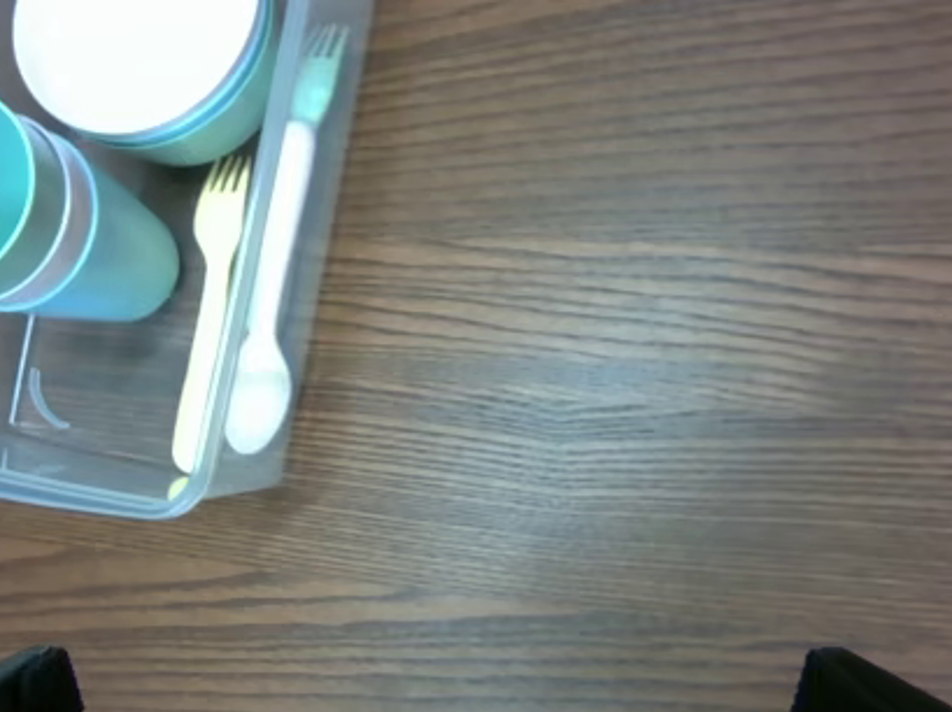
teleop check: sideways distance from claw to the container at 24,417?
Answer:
21.3 cm left
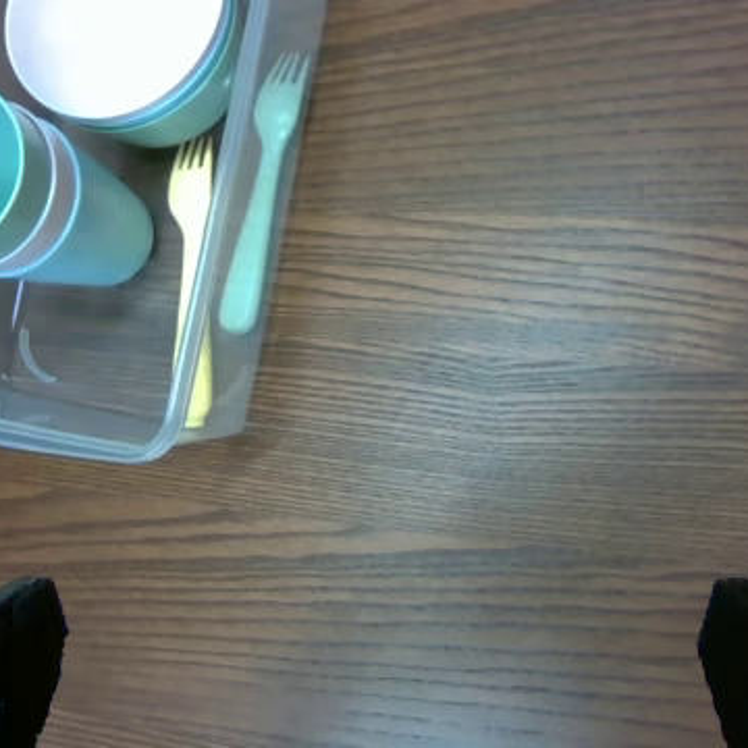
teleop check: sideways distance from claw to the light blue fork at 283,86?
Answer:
4.4 cm left
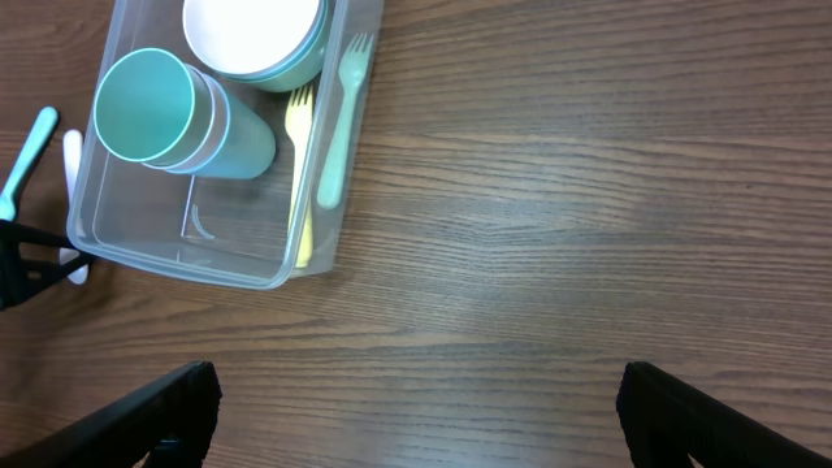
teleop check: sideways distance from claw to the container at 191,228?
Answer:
21.1 cm left
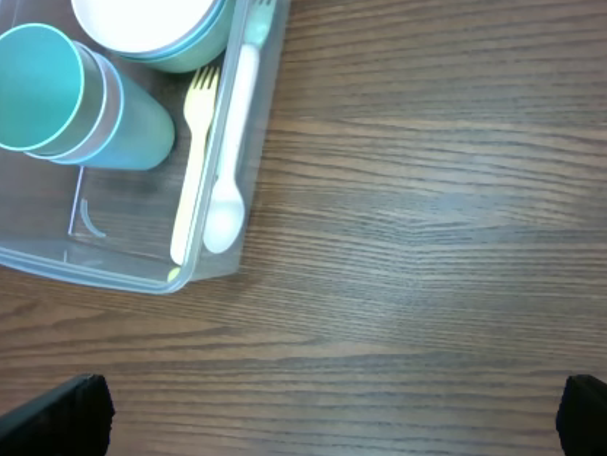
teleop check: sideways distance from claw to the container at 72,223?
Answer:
21.8 cm left
